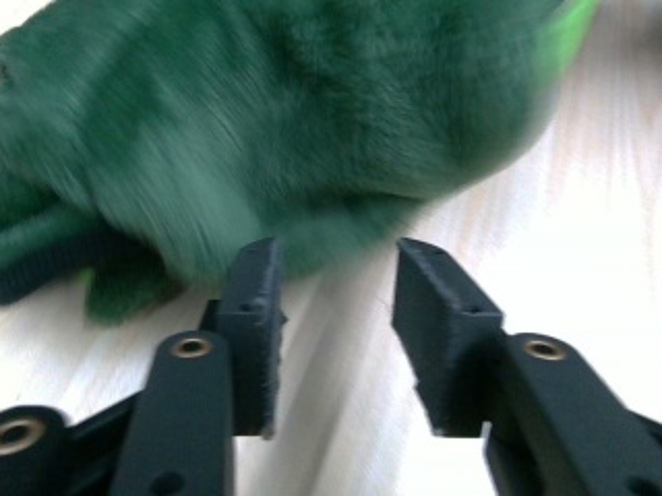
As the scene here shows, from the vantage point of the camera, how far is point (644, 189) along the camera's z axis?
18.7 centimetres

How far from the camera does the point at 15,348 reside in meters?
0.128

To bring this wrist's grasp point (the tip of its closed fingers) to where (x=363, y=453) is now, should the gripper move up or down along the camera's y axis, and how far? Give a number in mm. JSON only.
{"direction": "down", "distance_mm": 49}

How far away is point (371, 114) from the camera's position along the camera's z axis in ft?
0.395

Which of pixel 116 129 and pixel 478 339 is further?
pixel 116 129

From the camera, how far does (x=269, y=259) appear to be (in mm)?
90

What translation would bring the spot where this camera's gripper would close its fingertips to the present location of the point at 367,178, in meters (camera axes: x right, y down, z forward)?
(0.009, -0.027, 0.017)

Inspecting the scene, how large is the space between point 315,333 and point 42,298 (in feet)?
0.290

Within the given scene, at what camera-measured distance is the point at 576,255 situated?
0.166 m

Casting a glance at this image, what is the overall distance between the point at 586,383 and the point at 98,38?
0.426ft

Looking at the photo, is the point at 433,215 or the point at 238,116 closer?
the point at 238,116

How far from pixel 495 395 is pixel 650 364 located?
0.102 meters

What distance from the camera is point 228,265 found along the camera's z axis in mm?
105

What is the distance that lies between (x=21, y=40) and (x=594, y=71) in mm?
238

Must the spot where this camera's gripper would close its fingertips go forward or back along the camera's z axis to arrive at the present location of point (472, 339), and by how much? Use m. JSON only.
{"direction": "back", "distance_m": 0.038}

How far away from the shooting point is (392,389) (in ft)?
0.441

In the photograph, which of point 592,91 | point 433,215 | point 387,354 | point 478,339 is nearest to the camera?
point 478,339

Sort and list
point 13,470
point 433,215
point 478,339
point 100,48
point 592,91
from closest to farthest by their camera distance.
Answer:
point 13,470, point 478,339, point 100,48, point 433,215, point 592,91

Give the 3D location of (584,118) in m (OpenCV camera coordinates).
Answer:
(0.112, -0.057, 0.206)

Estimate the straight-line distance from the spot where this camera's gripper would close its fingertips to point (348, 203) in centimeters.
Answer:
3.4

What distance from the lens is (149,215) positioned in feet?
0.313

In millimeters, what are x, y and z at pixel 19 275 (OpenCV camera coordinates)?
(-78, 7, 106)

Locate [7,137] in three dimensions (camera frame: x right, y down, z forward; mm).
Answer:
(-71, -24, 93)

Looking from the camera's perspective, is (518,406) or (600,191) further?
(600,191)

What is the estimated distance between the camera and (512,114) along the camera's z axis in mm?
119

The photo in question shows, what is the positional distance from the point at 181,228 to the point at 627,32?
0.856ft
